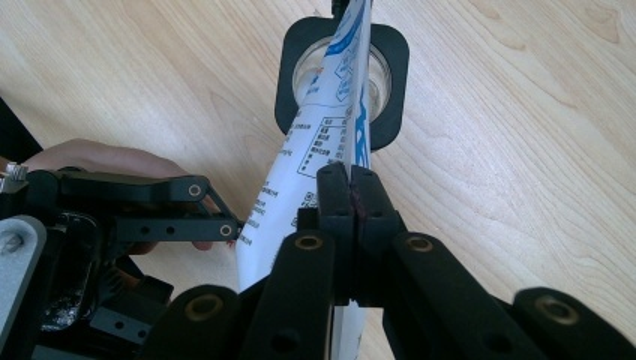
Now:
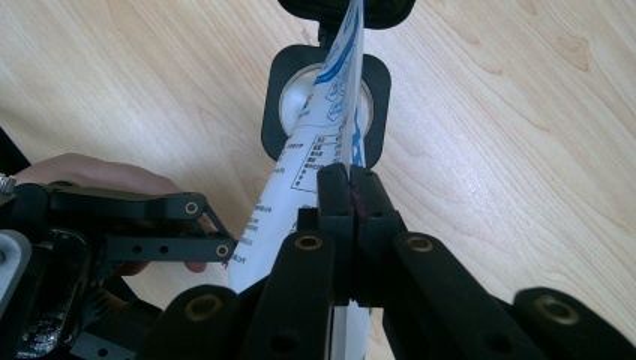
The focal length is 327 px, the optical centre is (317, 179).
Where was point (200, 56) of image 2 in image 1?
[211, 40]
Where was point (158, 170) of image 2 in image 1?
[170, 156]
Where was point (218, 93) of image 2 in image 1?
[229, 77]
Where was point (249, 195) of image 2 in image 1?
[263, 181]
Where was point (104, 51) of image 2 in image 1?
[115, 38]
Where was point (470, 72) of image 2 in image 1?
[490, 49]
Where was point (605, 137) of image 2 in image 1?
out of view
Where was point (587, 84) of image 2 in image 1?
[618, 57]
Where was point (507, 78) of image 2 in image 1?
[530, 54]
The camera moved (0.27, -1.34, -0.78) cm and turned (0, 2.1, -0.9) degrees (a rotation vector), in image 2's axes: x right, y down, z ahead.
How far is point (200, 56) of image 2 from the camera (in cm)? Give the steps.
Match in image 1: (211, 40)
Lens distortion: small
Without the rotation = (211, 40) rotated by (0, -2.1, 0.9) degrees = (200, 36)
Shift in y = 36 - 56 = -20 px
Pixels from centre = 36 - 179 = -143 px
Depth = (focal length × move down - pixels from centre × move ahead) / shift = (327 × (-1.34) - (-143) × (-0.78)) / (-20) = (-438.18 - 111.54) / (-20) = -549.72 / (-20) = 27.5 cm
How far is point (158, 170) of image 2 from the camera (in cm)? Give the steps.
Match in image 1: (170, 156)
Lens distortion: small
Without the rotation = (170, 156) rotated by (0, -2.1, 0.9) degrees = (156, 153)
Shift in y = 153 - 170 = -17 px
Pixels from centre = 153 - 179 = -26 px
Depth = (focal length × move down - pixels from centre × move ahead) / shift = (327 × (-1.34) - (-26) × (-0.78)) / (-17) = (-438.18 - 20.28) / (-17) = -458.46 / (-17) = 27.0 cm
